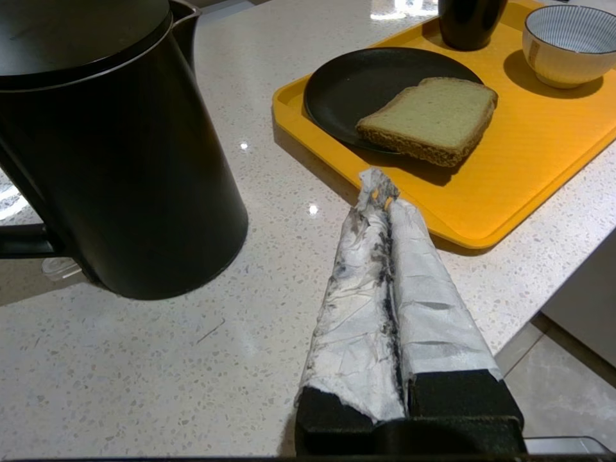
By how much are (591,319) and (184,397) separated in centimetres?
101.9

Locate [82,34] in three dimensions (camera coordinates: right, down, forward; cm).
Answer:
(-11.3, -9.8, 21.9)

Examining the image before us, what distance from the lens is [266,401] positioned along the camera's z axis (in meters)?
0.28

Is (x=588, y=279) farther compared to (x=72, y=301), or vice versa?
(x=588, y=279)

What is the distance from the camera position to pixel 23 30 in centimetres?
22.5

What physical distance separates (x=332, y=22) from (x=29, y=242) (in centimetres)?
50.4

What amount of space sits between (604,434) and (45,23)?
4.216 feet

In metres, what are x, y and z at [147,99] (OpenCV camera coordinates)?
(-0.086, -0.071, 0.232)

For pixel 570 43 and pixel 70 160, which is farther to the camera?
pixel 570 43

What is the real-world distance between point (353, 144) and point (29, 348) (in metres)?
0.31

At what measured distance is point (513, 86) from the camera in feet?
1.57

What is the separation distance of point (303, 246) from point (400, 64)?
289mm

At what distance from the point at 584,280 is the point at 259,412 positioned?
91.3 cm

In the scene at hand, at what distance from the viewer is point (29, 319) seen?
1.085ft

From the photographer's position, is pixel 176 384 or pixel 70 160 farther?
pixel 176 384

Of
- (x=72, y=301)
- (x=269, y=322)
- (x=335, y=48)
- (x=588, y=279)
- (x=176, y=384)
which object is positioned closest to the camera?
(x=176, y=384)

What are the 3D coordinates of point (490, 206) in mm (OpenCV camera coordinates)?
(164, -22, 361)

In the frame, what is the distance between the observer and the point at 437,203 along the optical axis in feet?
1.22

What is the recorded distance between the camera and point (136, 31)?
21.9 cm

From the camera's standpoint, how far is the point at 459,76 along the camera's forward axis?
472mm

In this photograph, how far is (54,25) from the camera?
0.745 ft

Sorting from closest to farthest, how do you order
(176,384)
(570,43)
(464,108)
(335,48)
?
1. (176,384)
2. (464,108)
3. (570,43)
4. (335,48)

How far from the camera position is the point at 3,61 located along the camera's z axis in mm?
207
